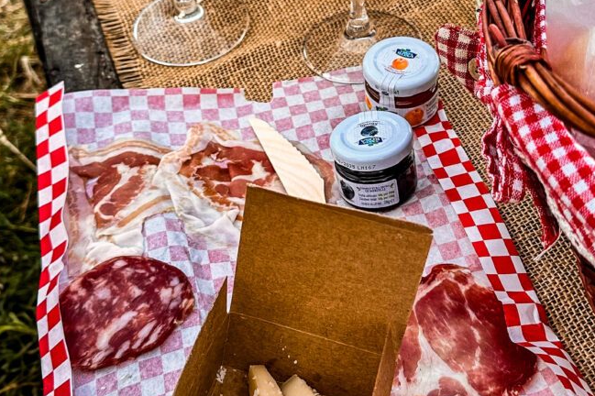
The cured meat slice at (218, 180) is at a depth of 69.7 cm.
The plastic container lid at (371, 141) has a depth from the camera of 64.1 cm.
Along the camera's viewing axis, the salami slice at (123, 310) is 62.8 cm out.
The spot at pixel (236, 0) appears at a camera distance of 85.6 cm.
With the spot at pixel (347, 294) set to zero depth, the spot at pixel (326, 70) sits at 21.0 cm.
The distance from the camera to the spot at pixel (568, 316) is 60.9 cm.
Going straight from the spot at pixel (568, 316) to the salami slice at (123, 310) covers 22.9 cm.
